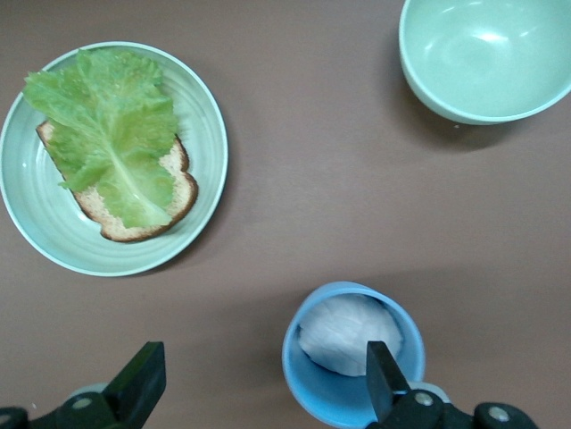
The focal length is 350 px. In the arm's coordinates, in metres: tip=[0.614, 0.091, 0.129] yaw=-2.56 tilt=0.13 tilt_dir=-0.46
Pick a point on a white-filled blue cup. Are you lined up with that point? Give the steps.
White-filled blue cup: at (335, 398)
Where the gripper would land: (286, 293)
Gap right in the picture: about 0.036 m
Gap up in the picture: about -0.053 m
Picture right, in the arm's axes = (cos(yaw), sin(yaw)) = (cos(-2.56), sin(-2.56)) = (-0.836, -0.549)
Picture up, in the arm's axes = (-sin(yaw), cos(yaw)) = (0.549, -0.836)
Move = gap right * picture right + gap up * picture up = 0.036 * (-0.836, -0.549) + (-0.053) * (0.549, -0.836) = (-0.059, 0.025) m
Target = tip + move = (0.614, 0.091) + (-0.059, 0.025) = (0.555, 0.116) m
Length of the move = sqrt((-0.059)^2 + 0.025^2) = 0.064 m
Lined up (within 0.02 m)? 0.064 >= 0.02, so no
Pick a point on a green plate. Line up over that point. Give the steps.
Green plate: at (45, 210)
Where the gripper would land: (286, 293)
Gap right in the picture: about -0.213 m
Gap up in the picture: about 0.075 m
Picture right, in the arm's axes = (cos(yaw), sin(yaw)) = (cos(-2.56), sin(-2.56)) = (-0.836, -0.549)
Picture up, in the arm's axes = (-sin(yaw), cos(yaw)) = (0.549, -0.836)
Move = gap right * picture right + gap up * picture up = -0.213 * (-0.836, -0.549) + 0.075 * (0.549, -0.836) = (0.219, 0.054) m
Target = tip + move = (0.614, 0.091) + (0.219, 0.054) = (0.833, 0.145) m
Length of the move = sqrt(0.219^2 + 0.054^2) = 0.226 m
Lined up before moving (within 0.02 m)? 0.226 >= 0.02, so no
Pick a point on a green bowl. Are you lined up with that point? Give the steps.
Green bowl: at (484, 62)
Where the gripper would land: (286, 293)
Gap right in the picture: about 0.170 m
Gap up in the picture: about 0.192 m
Picture right, in the arm's axes = (cos(yaw), sin(yaw)) = (cos(-2.56), sin(-2.56)) = (-0.836, -0.549)
Picture up, in the arm's axes = (-sin(yaw), cos(yaw)) = (0.549, -0.836)
Move = gap right * picture right + gap up * picture up = 0.170 * (-0.836, -0.549) + 0.192 * (0.549, -0.836) = (-0.037, -0.254) m
Target = tip + move = (0.614, 0.091) + (-0.037, -0.254) = (0.577, -0.163) m
Length of the move = sqrt((-0.037)^2 + (-0.254)^2) = 0.257 m
Lined up (within 0.02 m)? 0.257 >= 0.02, so no
